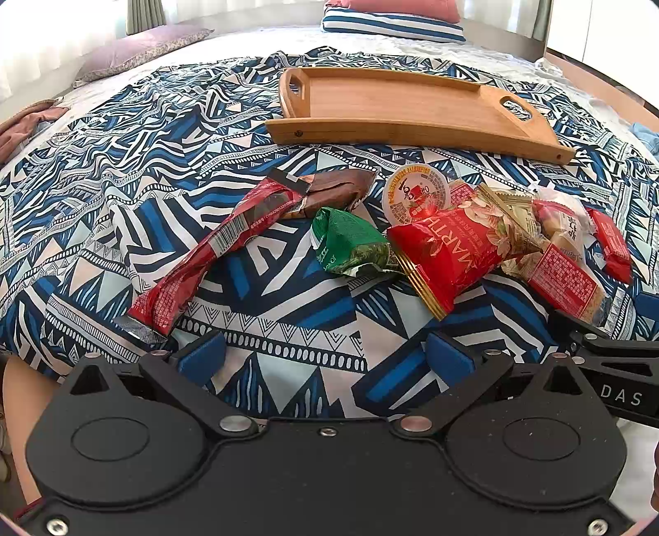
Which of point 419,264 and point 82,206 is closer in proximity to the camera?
point 419,264

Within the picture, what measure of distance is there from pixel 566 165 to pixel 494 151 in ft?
0.415

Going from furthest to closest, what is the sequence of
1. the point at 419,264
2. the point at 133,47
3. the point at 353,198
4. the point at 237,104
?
the point at 133,47 → the point at 237,104 → the point at 353,198 → the point at 419,264

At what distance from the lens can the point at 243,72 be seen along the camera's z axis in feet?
1.465

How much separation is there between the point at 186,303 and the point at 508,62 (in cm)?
133.4

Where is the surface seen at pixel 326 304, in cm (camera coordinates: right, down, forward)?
(-0.1, 2.3, 15.7)

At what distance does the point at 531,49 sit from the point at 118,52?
2185mm

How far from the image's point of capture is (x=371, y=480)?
0.045 meters

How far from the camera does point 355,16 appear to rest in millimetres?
1004

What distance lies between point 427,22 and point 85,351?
4.952 ft

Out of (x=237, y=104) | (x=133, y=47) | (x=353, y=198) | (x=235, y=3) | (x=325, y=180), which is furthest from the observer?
(x=235, y=3)

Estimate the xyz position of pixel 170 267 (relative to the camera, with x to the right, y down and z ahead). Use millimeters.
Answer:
(-96, 5, 171)

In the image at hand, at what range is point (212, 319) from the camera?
6.04 inches

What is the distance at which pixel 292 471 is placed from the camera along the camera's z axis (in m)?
0.047

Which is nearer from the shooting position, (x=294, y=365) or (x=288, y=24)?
(x=294, y=365)

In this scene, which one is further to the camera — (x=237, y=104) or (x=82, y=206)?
(x=237, y=104)

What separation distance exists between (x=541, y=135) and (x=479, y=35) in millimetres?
1542

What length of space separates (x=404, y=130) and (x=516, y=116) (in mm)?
267

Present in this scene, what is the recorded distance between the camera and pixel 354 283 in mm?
166

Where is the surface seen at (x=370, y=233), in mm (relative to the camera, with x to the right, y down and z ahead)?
(23, -14, 161)

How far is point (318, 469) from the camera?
4.8 cm

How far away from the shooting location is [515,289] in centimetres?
16.3

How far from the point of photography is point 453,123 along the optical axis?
13.07 inches
